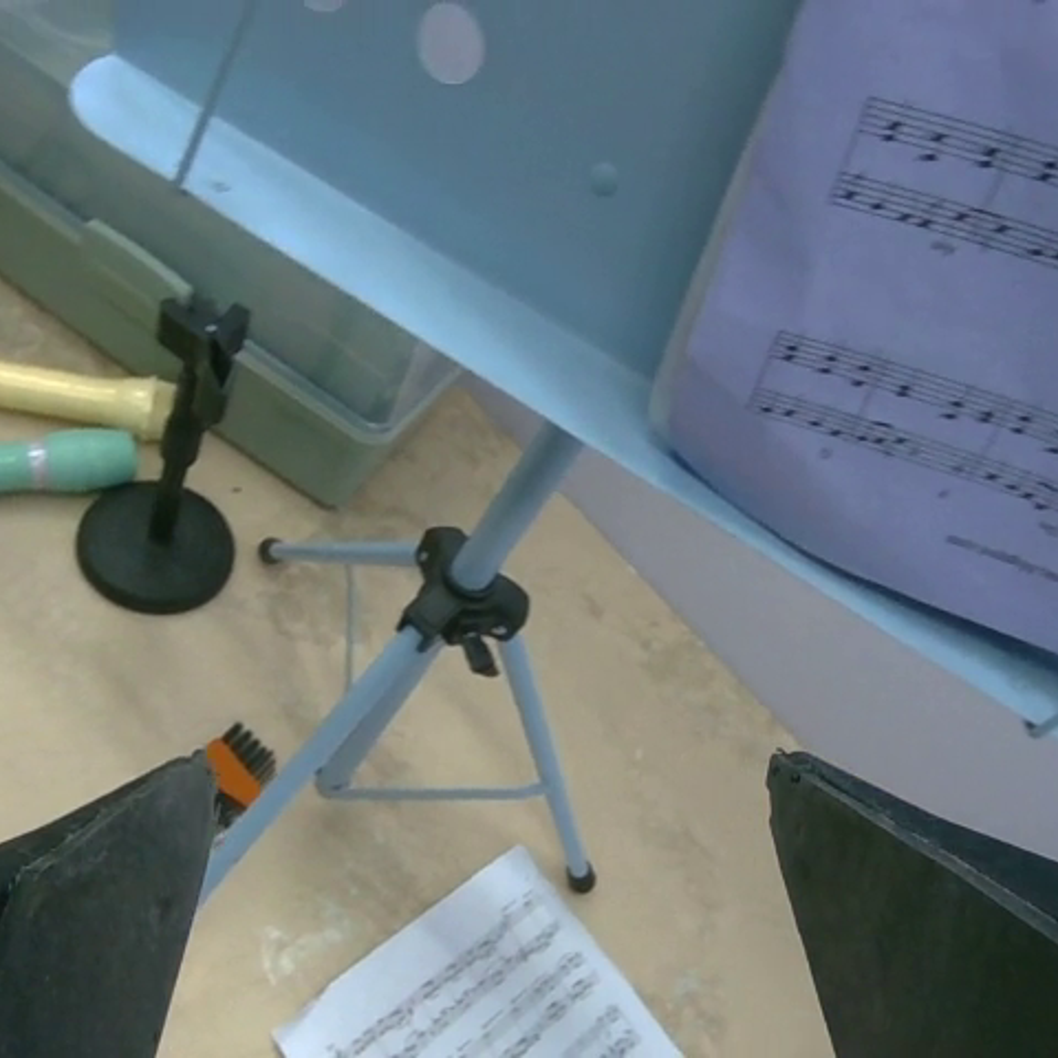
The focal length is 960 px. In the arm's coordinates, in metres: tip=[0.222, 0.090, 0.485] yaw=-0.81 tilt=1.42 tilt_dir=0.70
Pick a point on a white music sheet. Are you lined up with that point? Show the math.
White music sheet: at (1050, 380)
Spot straight below the gripper: below the picture
Gap right in the picture ≈ 0.116 m
Gap up in the picture ≈ 0.093 m
Picture right, in the arm's axes = (cos(yaw), sin(yaw)) = (cos(-0.81), sin(-0.81)) = (0.689, -0.724)
Picture up, in the arm's axes = (-sin(yaw), cos(yaw)) = (0.724, 0.689)
Move = gap right × picture right + gap up × picture up = 0.116 × (0.689, -0.724) + 0.093 × (0.724, 0.689) = (0.147, -0.020) m
Goal = tip + move = (0.222, 0.090) + (0.147, -0.020) = (0.369, 0.070) m
Distance to move = √(0.147² + (-0.020)²) = 0.148 m
Lined up (within 0.02 m)? 0.148 ≥ 0.02, so no
